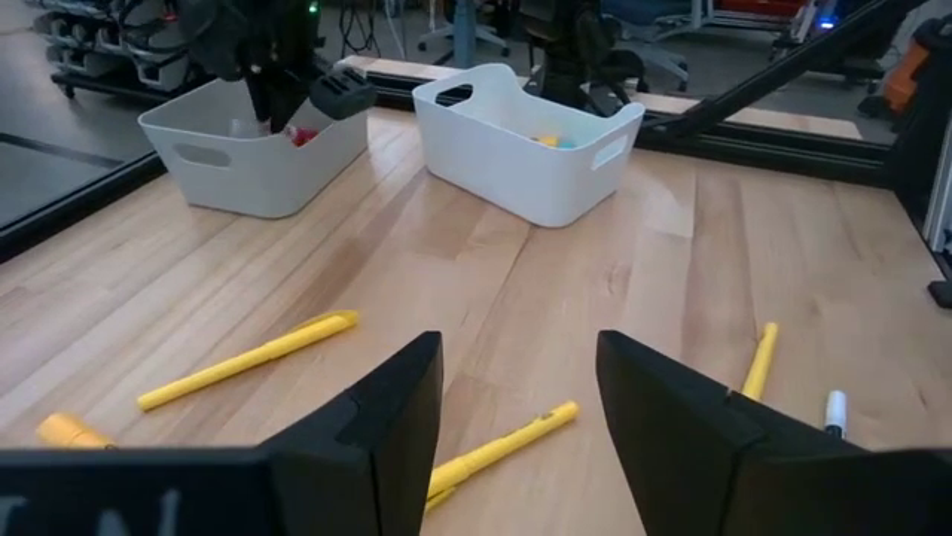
Question: Does the TCP fall short of the yellow highlighter @ (457, 469) after 6 inches along its heading? Write 1 for yes and 0 for no.
Answer: 0

Question: Is the yellow highlighter @ (457, 469) left or right of the gripper, and by how much? Tell me briefly.
Answer: 0.9 inches left, more or less.

Question: lateral delta fingertips to the yellow marker @ (332, 322)
Tell me briefly.
Answer: For the yellow marker @ (332, 322): 4.4 inches left.

Question: Is the yellow marker @ (332, 322) still farther away than 17 inches along the line the tool tip is pointing? Write 1 for yes and 0 for no.
Answer: 0

